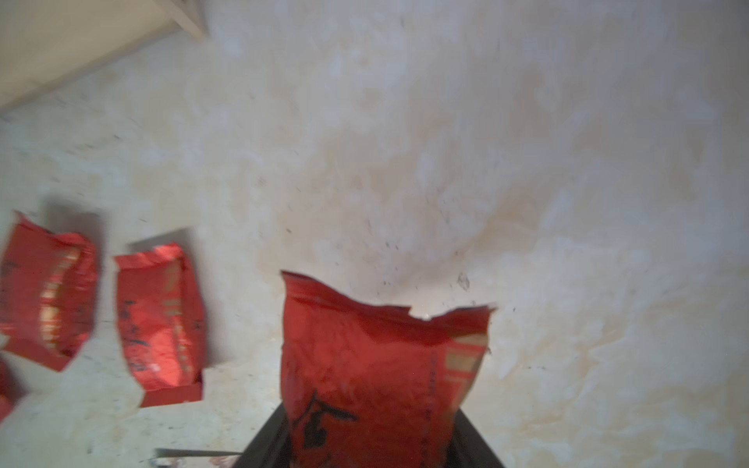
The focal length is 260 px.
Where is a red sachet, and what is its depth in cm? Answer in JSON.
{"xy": [160, 304], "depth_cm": 16.6}
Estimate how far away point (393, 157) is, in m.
0.165
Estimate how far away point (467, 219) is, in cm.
16.3
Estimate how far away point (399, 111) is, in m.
0.161
